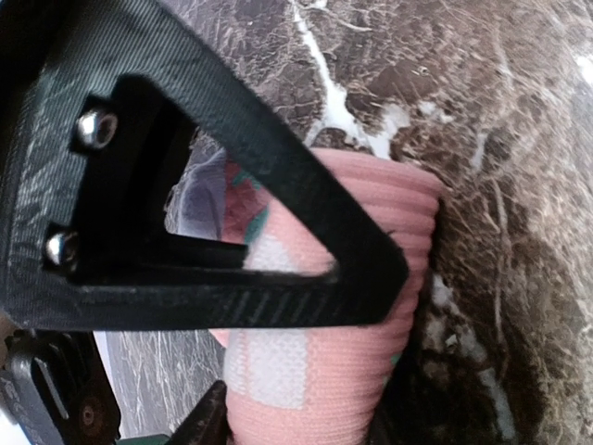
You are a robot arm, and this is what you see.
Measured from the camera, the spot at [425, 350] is 3.3 inches away.
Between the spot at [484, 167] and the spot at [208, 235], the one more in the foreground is the spot at [484, 167].
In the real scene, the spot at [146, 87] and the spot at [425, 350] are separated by 3.8 inches, point to point.
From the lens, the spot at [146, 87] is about 1.7 inches away.
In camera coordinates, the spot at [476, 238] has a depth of 3.0 inches.
